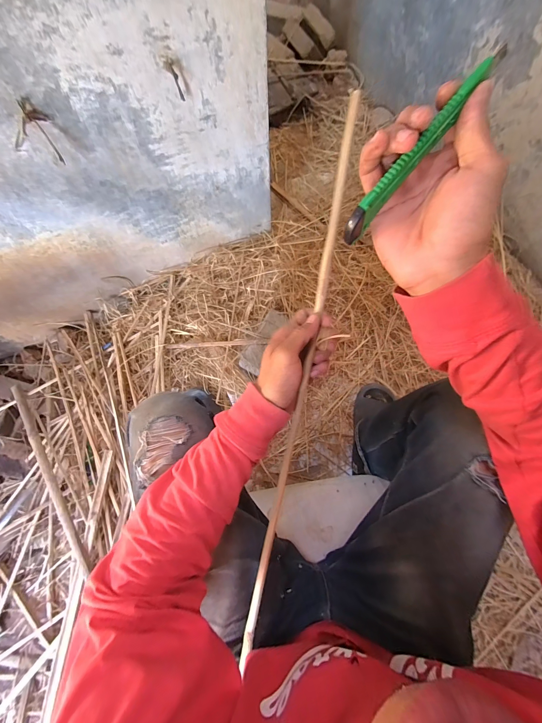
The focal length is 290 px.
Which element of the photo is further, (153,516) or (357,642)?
(357,642)

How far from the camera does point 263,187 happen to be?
0.813 metres

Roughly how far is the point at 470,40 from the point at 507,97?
0.697 feet

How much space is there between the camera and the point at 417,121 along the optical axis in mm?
195

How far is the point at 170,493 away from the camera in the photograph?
0.306 metres

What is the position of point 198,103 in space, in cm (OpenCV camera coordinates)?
(-14.4, -51.0, 56.5)

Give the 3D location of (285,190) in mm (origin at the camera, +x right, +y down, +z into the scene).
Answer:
(55, -655, 1097)

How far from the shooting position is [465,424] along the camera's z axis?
0.333 meters

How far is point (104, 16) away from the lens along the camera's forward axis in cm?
41.5

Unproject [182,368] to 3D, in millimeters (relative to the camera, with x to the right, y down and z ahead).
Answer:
(-281, 21, 908)

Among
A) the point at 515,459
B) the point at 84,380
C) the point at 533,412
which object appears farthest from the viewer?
the point at 84,380

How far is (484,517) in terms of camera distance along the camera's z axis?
1.090ft

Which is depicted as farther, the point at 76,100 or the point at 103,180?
the point at 103,180

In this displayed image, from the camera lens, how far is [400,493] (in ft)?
1.261

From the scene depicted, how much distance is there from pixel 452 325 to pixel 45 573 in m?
1.086

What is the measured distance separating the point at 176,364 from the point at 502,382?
0.827 meters

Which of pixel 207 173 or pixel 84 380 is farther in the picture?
pixel 84 380

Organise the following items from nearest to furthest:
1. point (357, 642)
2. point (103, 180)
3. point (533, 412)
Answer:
point (533, 412)
point (357, 642)
point (103, 180)

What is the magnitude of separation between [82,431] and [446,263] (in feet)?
3.224

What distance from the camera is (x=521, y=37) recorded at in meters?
0.744

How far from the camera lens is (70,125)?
504 millimetres

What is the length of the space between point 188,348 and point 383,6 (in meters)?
1.402

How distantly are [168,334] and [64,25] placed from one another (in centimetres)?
63.8
